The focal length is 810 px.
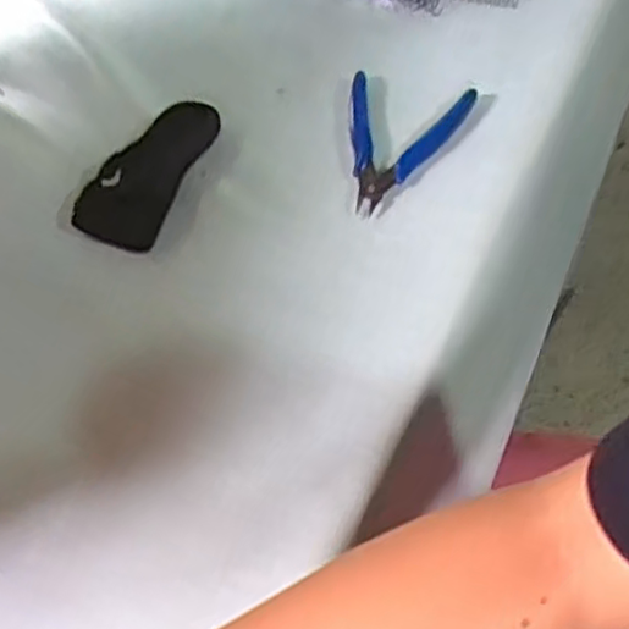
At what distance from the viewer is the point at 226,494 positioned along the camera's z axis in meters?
0.41

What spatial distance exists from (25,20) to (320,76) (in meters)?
0.25

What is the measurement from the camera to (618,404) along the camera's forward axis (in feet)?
4.44

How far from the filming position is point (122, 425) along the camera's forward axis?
0.43 m

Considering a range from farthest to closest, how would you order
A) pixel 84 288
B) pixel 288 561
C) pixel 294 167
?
pixel 294 167
pixel 84 288
pixel 288 561

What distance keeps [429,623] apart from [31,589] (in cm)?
20.1

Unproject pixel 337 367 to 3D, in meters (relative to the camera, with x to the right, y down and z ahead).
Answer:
(0.013, 0.029, 0.447)

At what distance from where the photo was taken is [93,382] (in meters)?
0.45

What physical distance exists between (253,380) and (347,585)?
0.16m

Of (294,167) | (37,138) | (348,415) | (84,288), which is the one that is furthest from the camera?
(37,138)

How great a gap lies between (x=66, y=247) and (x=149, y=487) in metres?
0.18

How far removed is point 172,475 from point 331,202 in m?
0.20

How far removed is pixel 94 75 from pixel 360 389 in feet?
1.17

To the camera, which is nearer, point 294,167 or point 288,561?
point 288,561

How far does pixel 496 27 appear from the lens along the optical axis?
649 mm

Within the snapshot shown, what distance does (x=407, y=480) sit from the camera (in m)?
0.44

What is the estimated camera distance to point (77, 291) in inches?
18.97

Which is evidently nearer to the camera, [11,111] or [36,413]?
[36,413]

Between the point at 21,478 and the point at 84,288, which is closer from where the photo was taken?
the point at 21,478

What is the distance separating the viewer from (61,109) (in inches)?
22.47

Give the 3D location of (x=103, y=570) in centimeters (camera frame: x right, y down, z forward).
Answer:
(-10.3, 12.4, 38.5)

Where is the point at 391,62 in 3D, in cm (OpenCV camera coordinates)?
(6.2, -20.1, 67.3)

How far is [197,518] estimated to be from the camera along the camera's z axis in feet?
1.31
